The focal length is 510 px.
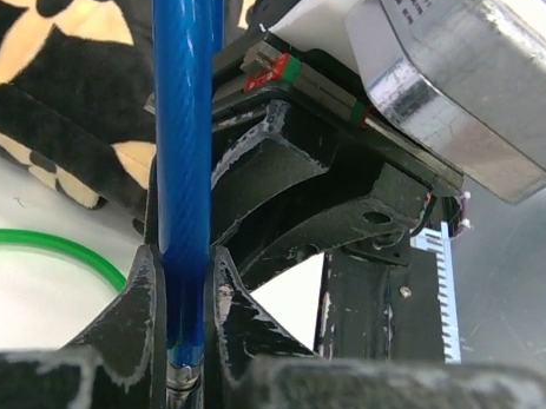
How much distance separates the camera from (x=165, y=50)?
10.1cm

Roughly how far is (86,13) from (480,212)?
48.1cm

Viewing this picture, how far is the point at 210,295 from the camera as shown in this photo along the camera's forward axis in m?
0.105

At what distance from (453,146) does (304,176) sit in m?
0.053

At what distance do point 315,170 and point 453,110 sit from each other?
54 millimetres

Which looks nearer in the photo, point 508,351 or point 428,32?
point 428,32

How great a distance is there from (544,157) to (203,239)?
69 mm

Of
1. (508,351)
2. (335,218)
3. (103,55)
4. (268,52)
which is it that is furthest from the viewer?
(508,351)

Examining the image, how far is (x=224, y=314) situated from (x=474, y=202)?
0.595m

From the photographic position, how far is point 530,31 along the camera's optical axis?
0.286 ft

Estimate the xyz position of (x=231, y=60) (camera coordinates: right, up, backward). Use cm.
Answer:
(-1.3, 4.4, -15.5)

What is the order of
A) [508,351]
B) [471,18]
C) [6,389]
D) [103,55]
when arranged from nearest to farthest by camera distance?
1. [6,389]
2. [471,18]
3. [103,55]
4. [508,351]

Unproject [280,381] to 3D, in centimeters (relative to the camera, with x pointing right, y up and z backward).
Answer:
(0.0, -1.2, -3.5)

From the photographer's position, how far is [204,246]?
119 millimetres

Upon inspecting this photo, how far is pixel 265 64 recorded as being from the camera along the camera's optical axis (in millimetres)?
135

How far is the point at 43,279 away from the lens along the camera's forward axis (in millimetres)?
430

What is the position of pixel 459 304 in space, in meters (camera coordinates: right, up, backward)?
(0.178, -0.097, -0.532)

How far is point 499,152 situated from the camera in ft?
0.321

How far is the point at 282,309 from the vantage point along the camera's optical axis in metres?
0.478

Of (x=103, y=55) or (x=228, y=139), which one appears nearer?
(x=228, y=139)

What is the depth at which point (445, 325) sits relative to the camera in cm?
51.1

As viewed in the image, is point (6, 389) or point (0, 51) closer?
point (6, 389)
